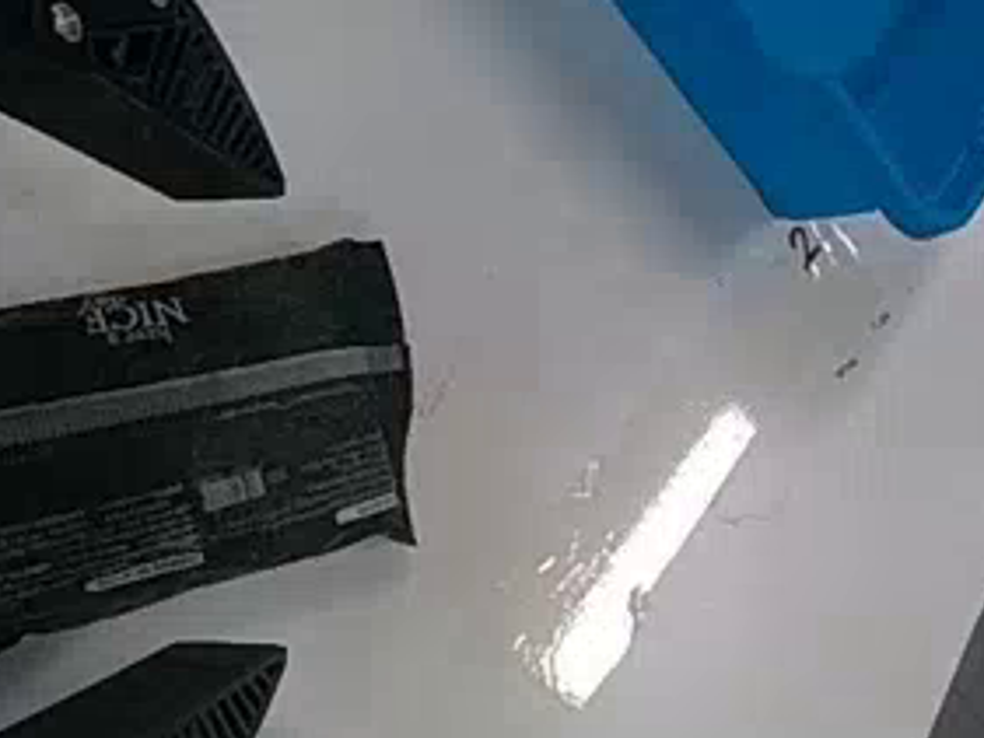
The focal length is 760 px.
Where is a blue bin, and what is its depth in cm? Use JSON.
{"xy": [905, 106], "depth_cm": 33.6}
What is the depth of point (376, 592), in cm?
22.6
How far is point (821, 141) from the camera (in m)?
0.273
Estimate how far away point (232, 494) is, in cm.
18.0
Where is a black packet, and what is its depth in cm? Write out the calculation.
Location: (169, 428)
Edges: (121, 290), (182, 588)
Apparent span = sqrt((182 - 121)^2 + (588 - 290)^2) = 304 px
Real span ≈ 7.1 cm
Depth = focal length * real span / apparent span = 760 * 7.1 / 304 = 17.8 cm
